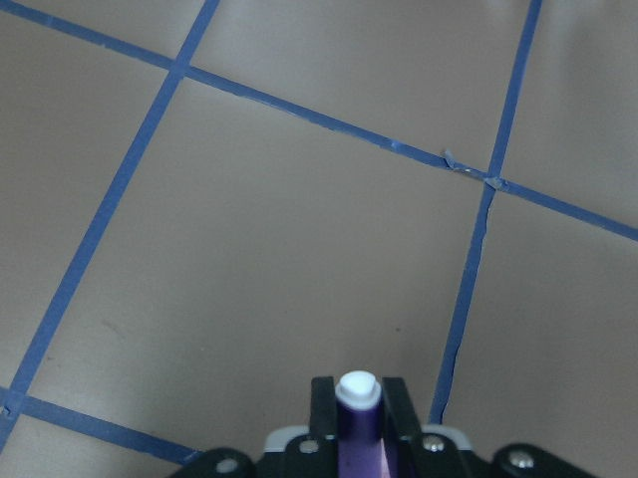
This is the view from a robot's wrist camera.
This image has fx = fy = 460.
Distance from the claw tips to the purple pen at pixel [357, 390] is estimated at 2.1 centimetres.
